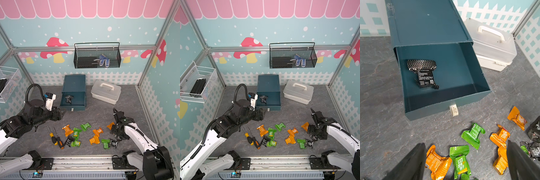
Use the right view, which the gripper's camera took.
(1) The orange cookie near (437, 163) sits on which side of the fingers, left or right?
Solution: Left, as far as I can tell.
(2) How deep is the orange cookie near (437, 163) relative to the fingertips, in the gripper's pointing direction?
Solution: Around 5.3 inches to go.
